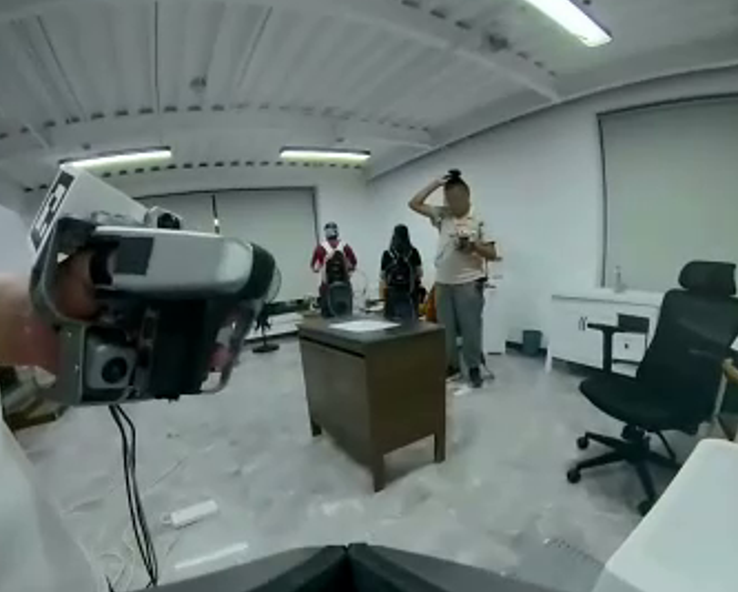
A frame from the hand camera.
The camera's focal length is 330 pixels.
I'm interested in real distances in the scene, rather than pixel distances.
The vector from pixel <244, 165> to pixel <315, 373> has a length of 445 cm.
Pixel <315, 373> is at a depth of 186 cm.
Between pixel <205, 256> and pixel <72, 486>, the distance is 236 cm.
